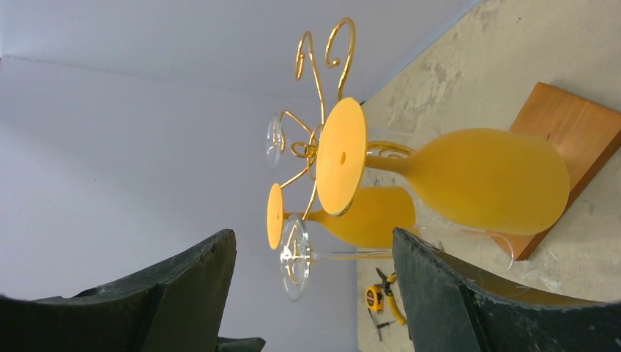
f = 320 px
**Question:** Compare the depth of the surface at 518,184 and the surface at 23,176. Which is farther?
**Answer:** surface at 23,176

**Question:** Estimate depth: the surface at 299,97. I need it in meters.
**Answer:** 0.961

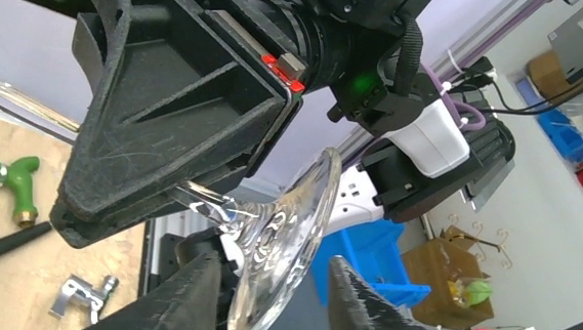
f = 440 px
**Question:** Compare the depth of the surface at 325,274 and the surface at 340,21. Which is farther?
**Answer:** surface at 325,274

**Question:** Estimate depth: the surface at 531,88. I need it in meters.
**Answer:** 2.834

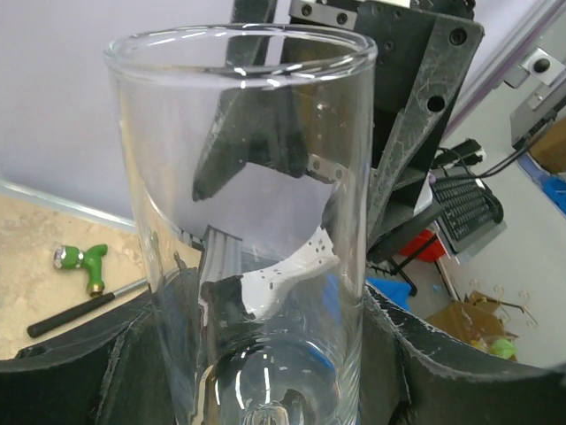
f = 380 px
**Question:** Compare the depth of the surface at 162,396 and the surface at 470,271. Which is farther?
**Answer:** surface at 470,271

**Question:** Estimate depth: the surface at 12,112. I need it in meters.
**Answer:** 0.658

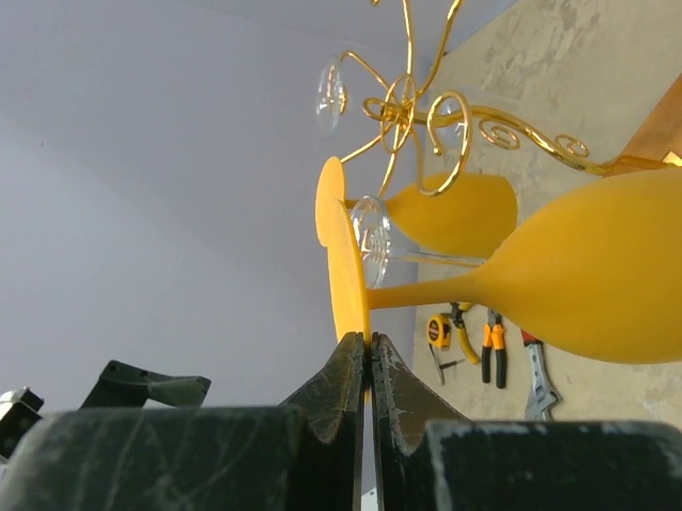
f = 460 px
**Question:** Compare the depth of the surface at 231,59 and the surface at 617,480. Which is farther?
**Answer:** surface at 231,59

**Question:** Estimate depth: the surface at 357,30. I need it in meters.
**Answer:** 0.894

